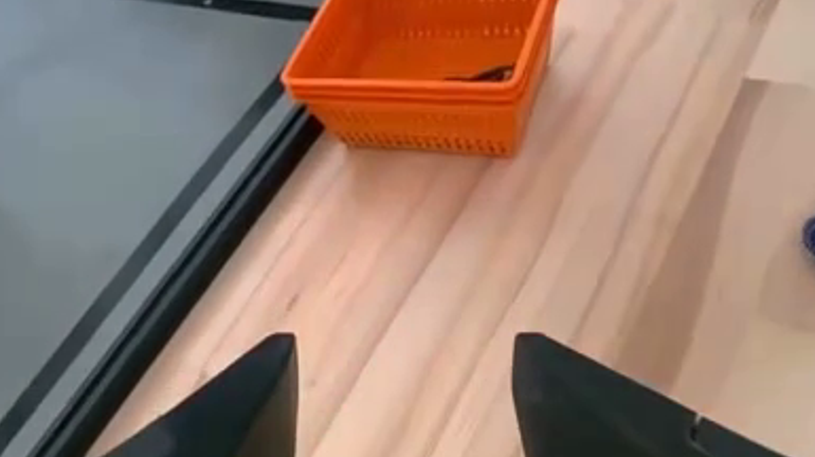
- How far are the fingers' ends from the orange bin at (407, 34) (m)?
- 0.423 m
